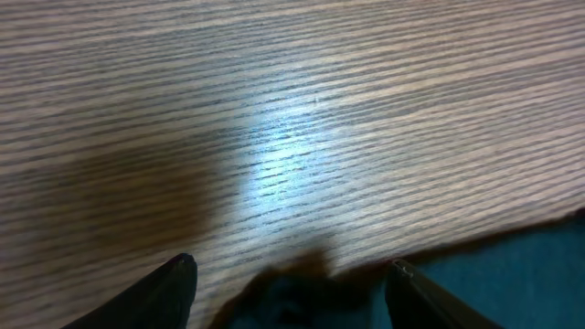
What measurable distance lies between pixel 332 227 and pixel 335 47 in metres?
0.081

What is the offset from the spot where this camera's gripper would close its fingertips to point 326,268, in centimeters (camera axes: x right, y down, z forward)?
(1.6, 1.3, 3.9)

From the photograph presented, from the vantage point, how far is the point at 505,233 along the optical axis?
0.156 m

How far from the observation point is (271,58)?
0.421 feet

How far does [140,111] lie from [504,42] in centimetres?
18.2

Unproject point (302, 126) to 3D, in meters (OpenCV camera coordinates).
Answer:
(0.004, -0.017, 0.131)

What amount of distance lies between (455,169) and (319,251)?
81 millimetres

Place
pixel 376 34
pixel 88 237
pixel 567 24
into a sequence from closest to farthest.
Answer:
pixel 88 237 < pixel 376 34 < pixel 567 24

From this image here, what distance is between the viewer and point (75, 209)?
0.366ft

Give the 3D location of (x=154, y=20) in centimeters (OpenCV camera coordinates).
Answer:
(-5.6, -5.8, 11.8)

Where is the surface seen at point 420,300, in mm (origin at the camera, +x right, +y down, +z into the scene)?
(31, 32, 71)

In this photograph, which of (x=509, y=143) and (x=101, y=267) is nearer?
(x=101, y=267)

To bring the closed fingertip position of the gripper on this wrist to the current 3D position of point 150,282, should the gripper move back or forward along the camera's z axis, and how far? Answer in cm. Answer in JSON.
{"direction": "back", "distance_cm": 2.4}

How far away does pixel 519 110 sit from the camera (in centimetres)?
15.8

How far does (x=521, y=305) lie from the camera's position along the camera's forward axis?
15.3 cm

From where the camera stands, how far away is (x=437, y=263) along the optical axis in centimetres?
14.6

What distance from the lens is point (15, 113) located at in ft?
0.353

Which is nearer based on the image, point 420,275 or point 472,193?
point 420,275

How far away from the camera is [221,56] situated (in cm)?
12.4

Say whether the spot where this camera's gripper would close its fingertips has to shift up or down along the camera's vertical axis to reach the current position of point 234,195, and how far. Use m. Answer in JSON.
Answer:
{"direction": "up", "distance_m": 0.021}

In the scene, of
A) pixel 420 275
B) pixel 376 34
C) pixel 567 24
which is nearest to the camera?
pixel 420 275

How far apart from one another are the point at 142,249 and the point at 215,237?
28 mm

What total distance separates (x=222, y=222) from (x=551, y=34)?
202 mm

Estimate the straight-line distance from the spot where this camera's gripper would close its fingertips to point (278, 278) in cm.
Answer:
3.7

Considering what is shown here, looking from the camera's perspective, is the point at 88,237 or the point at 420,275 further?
the point at 88,237

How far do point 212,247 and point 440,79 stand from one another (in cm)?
13.4

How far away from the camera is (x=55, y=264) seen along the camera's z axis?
0.361 feet
